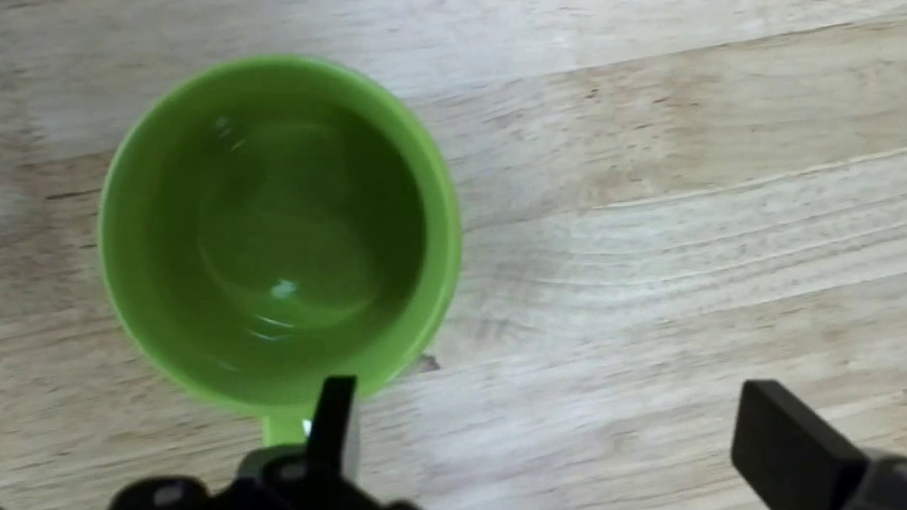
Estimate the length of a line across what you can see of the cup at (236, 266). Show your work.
Real size ≈ 8.5 cm
Edges: (135, 341), (424, 130)
Size in pixels = √((424 − 135)² + (341 − 130)²) = 358 px
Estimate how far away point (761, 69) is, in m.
0.271
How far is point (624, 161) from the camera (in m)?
0.270
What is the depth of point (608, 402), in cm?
28.8
